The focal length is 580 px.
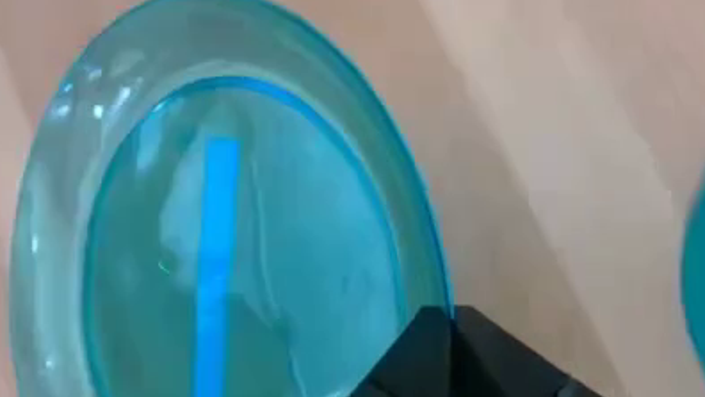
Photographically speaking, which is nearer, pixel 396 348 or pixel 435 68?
pixel 396 348

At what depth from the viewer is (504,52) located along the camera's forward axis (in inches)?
8.73

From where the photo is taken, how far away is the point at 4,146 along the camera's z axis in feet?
0.97

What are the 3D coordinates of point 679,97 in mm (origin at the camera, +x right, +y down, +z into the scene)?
(117, -36, 200)

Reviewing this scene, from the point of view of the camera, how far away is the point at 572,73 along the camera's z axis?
0.699 ft

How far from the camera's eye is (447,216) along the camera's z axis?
0.22 meters

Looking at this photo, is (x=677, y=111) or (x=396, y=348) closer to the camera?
(x=396, y=348)

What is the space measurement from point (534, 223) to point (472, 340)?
5.34 inches

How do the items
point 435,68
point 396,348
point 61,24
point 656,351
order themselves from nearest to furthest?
point 396,348 → point 656,351 → point 435,68 → point 61,24

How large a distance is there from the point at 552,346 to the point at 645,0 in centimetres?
13.1

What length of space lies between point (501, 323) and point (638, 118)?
90mm

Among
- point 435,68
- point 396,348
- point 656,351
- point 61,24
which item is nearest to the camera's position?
point 396,348

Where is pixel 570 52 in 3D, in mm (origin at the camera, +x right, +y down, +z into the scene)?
(82, -54, 214)

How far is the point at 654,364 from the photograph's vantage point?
0.637ft

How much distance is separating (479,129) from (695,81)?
0.08 meters

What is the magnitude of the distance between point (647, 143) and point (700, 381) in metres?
0.09

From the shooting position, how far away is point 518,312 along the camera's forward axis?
0.691ft

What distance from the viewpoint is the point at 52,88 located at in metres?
0.29

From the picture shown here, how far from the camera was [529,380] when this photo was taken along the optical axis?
0.236 ft

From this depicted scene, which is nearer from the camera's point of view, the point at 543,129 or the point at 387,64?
the point at 543,129

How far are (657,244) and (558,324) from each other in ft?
0.15

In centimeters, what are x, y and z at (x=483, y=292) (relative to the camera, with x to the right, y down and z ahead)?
(5.0, 3.6, 21.5)

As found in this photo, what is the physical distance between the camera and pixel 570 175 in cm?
21.0
